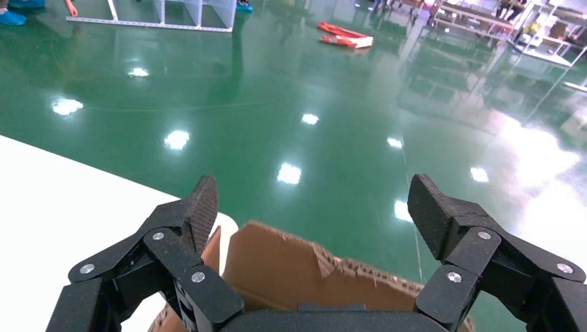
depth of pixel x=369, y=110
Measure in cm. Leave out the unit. 91.9
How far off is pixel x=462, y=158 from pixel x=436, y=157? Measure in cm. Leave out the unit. 8.4
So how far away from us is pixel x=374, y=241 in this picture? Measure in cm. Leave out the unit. 58.9
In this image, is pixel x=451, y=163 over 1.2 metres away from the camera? no
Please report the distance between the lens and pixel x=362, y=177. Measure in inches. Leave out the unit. 27.9
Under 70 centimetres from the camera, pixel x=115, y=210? yes
